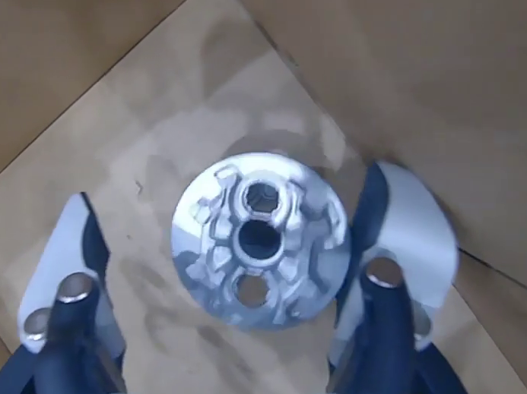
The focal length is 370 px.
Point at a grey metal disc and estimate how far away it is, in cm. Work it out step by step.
Position in the image: (259, 234)
Opposite edges: (260, 152), (260, 328)
Size in the image = 328 - 152 = 176 px
Real size: about 5.9 cm
Depth = focal length * real size / size in the image = 370 * 5.9 / 176 = 12.4 cm
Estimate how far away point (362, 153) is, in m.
0.16
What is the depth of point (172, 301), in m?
0.19
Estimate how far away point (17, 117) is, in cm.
16.6
